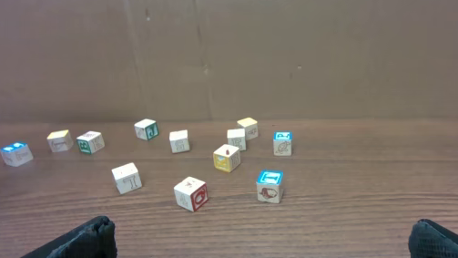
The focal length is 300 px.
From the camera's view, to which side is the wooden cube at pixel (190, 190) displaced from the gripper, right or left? Left
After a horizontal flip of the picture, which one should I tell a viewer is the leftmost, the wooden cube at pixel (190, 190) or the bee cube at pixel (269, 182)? The bee cube
